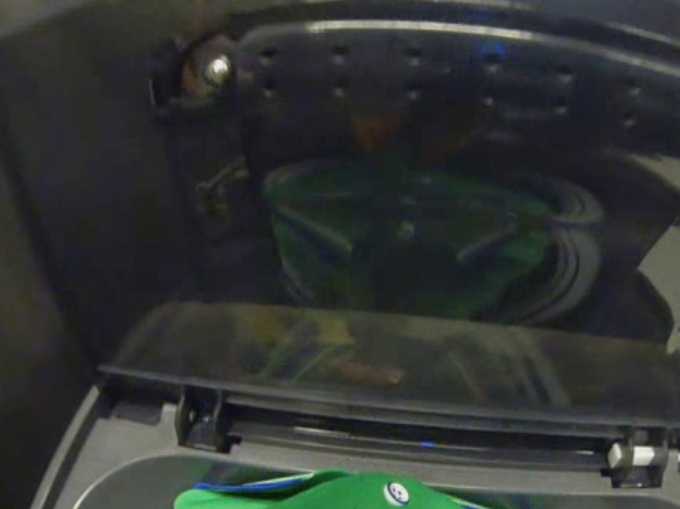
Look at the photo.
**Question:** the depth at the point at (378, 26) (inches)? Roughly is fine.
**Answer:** 5 in

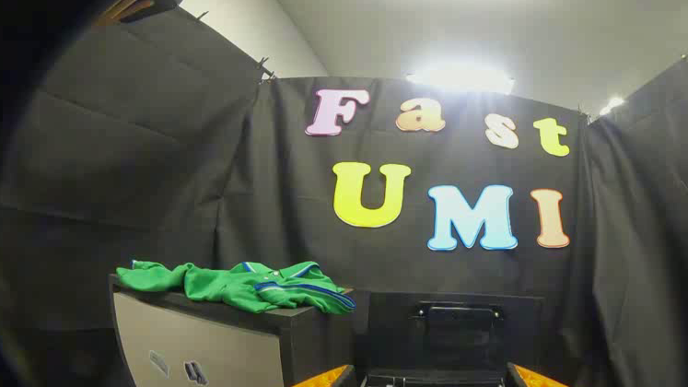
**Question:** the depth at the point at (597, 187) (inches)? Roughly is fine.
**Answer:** 40 in

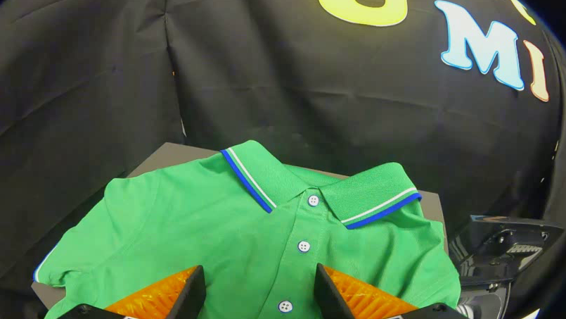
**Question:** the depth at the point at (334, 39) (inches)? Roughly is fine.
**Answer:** 23 in

